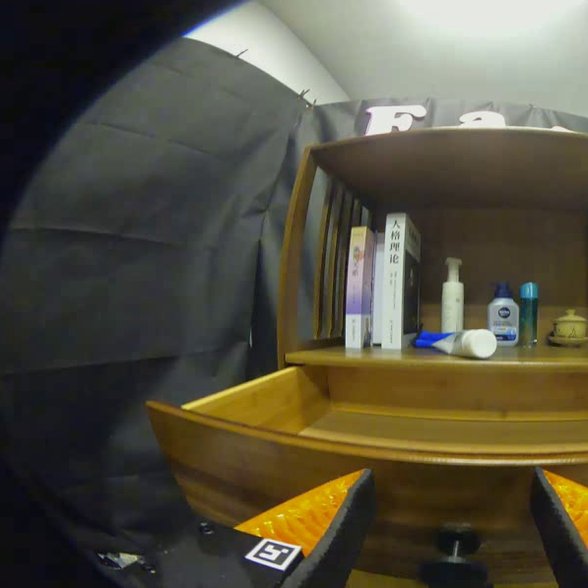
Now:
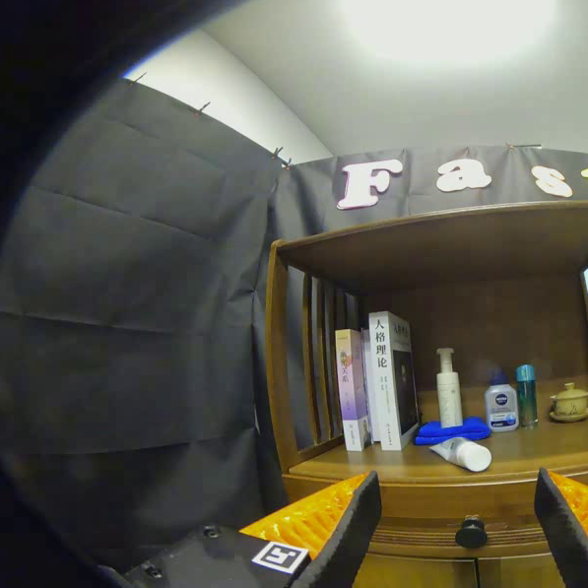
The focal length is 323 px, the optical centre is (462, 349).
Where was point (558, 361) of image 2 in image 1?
[561, 292]
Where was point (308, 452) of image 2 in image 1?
[307, 344]
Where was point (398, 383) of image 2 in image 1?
[406, 284]
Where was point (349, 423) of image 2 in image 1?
[352, 317]
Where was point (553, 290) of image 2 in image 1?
[561, 224]
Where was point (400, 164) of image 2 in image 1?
[423, 110]
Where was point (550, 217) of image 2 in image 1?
[567, 146]
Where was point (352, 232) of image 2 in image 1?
[381, 137]
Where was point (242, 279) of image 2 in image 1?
[256, 199]
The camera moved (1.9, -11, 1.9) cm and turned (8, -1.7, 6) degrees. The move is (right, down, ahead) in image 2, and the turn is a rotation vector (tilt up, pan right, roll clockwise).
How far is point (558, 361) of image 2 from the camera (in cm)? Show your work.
Same point in image 1: (561, 292)
Lens distortion: too large to triangulate
Estimated depth ≈ 69.1 cm
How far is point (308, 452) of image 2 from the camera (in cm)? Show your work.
Same point in image 1: (307, 344)
Lens distortion: too large to triangulate
Estimated depth ≈ 45.2 cm
